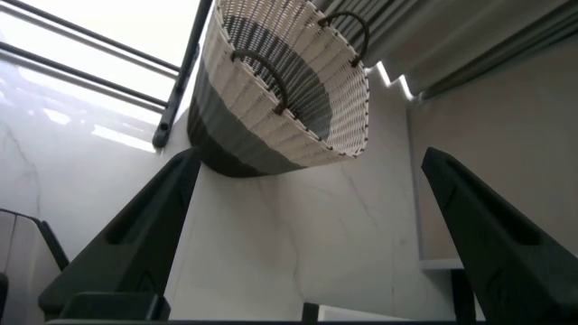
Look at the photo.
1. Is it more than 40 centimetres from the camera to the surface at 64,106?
Yes
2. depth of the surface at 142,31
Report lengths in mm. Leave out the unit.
986
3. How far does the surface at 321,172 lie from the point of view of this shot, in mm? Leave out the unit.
1159
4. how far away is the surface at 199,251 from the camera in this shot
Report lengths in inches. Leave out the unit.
34
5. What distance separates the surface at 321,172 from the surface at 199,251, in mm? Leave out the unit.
541
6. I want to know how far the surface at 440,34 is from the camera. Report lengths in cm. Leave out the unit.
127
